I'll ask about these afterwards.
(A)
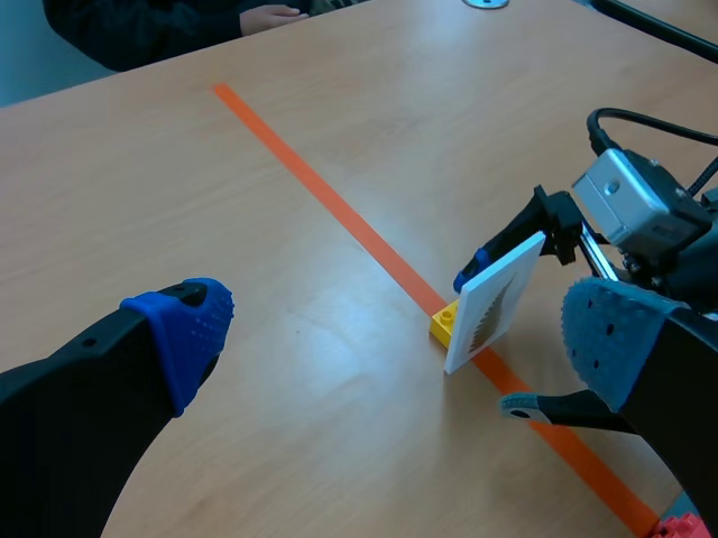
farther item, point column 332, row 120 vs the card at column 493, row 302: Point column 332, row 120.
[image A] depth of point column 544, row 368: 32.3cm.
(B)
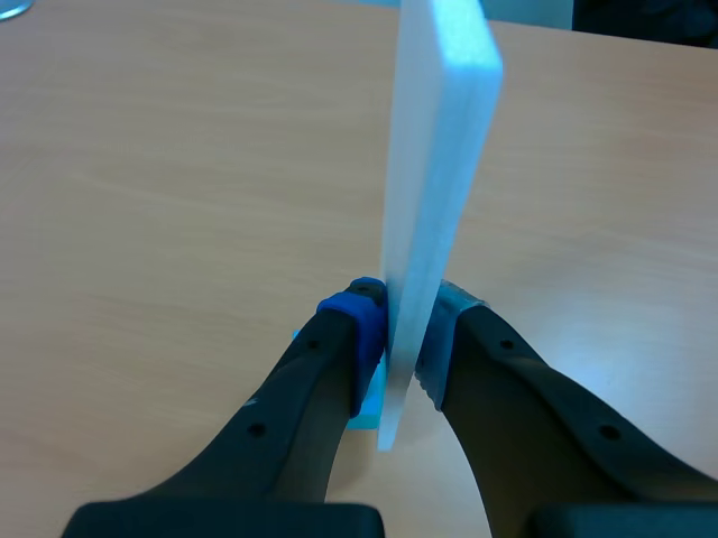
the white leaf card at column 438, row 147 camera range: 5.7cm.
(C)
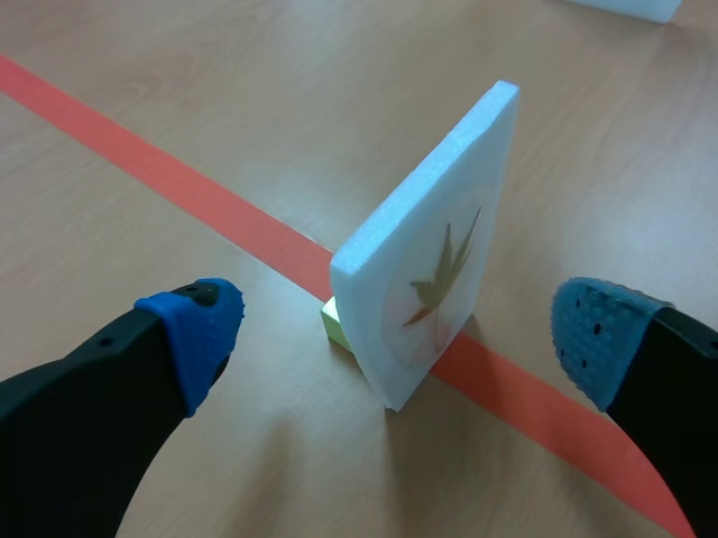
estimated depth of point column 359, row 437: 14.3cm.
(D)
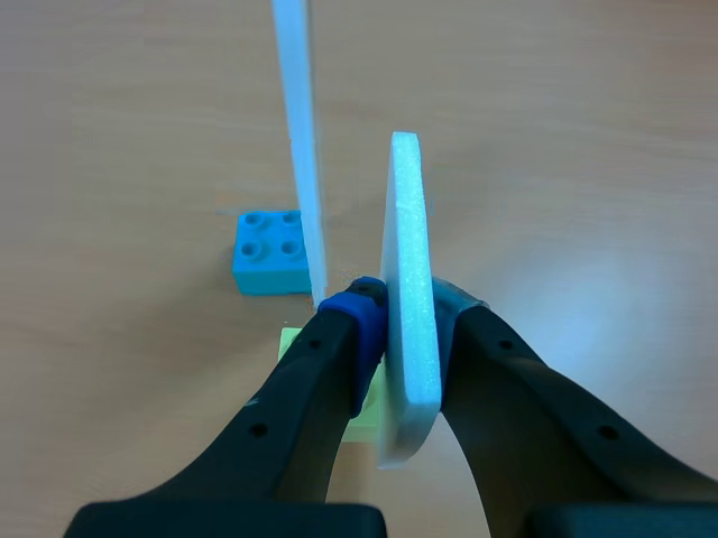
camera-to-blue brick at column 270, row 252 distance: 17.6cm.
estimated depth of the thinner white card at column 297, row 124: 9.7cm.
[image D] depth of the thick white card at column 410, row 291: 9.5cm.
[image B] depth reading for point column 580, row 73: 35.1cm.
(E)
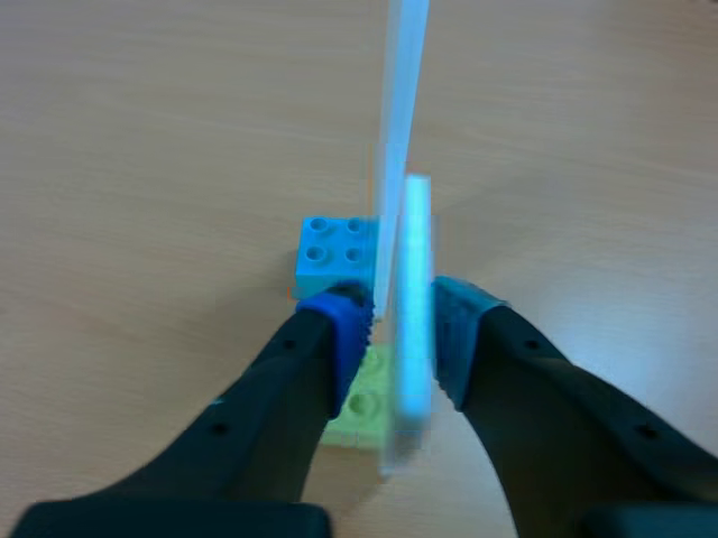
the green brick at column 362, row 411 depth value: 15.6cm.
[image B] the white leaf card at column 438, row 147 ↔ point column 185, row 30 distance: 38.9cm.
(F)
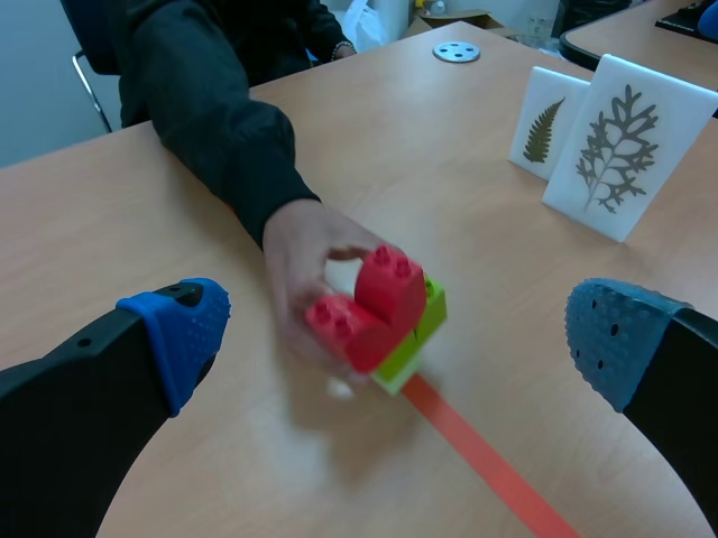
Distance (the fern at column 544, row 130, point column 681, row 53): 45.1cm.
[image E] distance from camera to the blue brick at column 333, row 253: 16.5cm.
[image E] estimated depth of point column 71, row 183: 23.0cm.
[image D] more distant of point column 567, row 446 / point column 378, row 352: Point column 378, row 352.
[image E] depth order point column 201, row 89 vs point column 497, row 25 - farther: Point column 497, row 25.
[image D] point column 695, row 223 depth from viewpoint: 22.0cm.
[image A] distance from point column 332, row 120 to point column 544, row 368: 33.3cm.
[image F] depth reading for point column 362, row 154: 49.6cm.
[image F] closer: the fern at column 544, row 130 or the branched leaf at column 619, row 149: The branched leaf.
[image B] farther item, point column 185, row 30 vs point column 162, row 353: Point column 185, row 30.
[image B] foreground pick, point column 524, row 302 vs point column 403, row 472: Point column 403, row 472.
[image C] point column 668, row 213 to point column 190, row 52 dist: 26.1cm.
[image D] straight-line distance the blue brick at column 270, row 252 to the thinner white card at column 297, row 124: 8.6cm.
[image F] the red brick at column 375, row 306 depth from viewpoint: 23.6cm.
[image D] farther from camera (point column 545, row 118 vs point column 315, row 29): Point column 315, row 29.
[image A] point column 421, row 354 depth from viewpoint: 32.8cm.
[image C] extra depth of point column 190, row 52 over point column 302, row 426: 10.9cm.
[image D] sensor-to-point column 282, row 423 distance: 7.0cm.
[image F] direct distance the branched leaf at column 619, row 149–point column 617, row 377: 35.1cm.
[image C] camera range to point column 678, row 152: 20.1cm.
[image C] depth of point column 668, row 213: 18.4cm.
